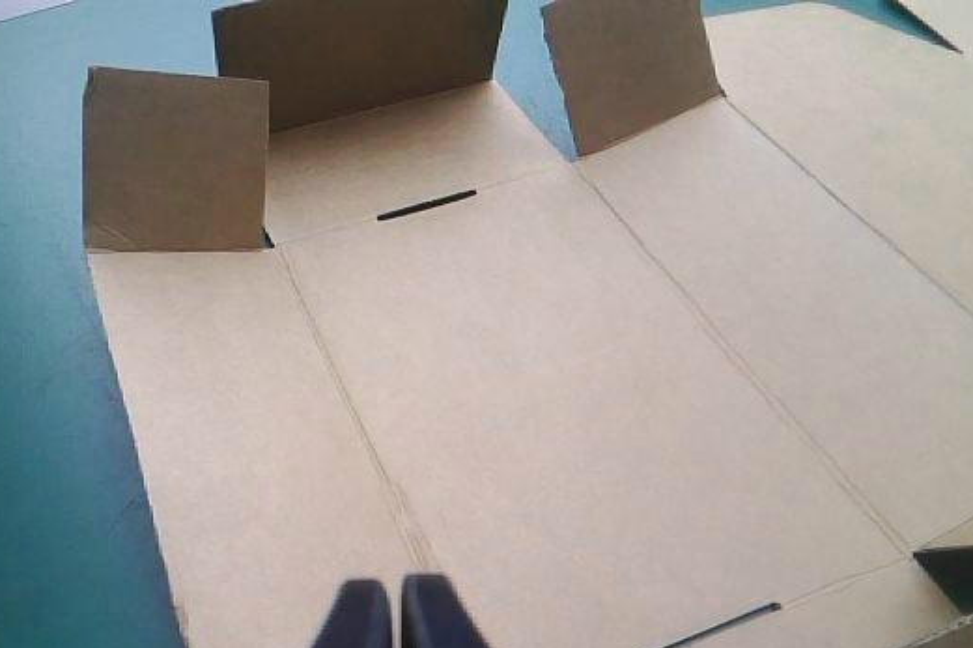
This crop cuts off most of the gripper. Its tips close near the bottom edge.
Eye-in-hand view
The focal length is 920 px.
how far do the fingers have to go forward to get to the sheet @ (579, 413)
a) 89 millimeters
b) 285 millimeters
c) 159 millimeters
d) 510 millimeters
b
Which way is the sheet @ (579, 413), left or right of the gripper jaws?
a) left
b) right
b
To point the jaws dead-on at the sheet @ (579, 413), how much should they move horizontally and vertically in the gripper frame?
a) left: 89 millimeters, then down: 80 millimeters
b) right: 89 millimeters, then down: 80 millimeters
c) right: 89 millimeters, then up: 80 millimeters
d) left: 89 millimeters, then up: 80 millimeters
b
